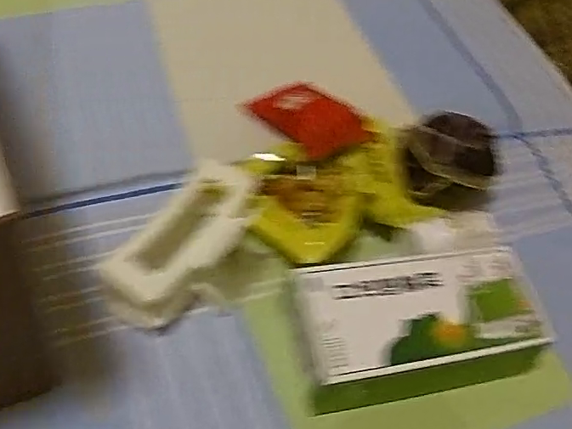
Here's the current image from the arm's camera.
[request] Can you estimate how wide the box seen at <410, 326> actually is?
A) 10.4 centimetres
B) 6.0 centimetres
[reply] B)
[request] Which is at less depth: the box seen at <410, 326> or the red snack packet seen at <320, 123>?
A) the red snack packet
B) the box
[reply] B)
